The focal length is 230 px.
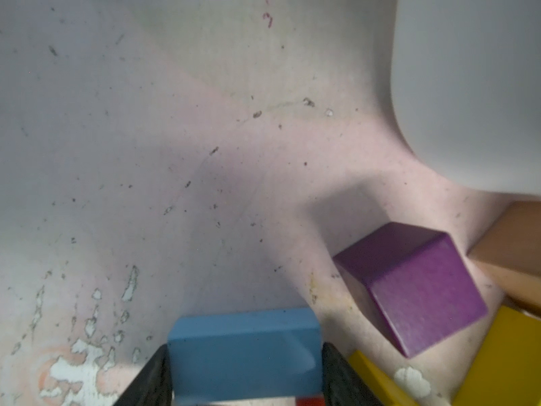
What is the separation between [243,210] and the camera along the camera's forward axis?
96 mm

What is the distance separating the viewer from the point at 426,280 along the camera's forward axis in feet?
0.248

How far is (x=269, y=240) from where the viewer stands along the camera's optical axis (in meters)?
0.098

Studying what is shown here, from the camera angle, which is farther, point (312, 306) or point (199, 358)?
point (312, 306)

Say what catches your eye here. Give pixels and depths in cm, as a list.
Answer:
- purple cube (413, 284): 7.5 cm

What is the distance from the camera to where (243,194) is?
96 mm

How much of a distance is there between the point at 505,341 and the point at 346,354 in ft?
0.206

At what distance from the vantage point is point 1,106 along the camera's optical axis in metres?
0.084

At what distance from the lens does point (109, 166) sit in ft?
0.296

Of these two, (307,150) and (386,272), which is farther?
(307,150)

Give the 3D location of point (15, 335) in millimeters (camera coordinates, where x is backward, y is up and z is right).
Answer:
(-88, -56, -116)

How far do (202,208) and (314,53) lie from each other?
0.074 metres

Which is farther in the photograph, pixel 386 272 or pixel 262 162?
pixel 262 162

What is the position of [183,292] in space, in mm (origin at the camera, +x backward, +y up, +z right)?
(-95, -37, -39)

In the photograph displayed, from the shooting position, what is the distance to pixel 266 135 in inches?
3.78

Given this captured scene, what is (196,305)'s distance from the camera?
0.096 m

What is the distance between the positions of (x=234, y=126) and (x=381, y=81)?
61 millimetres

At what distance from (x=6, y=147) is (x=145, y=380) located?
105 mm
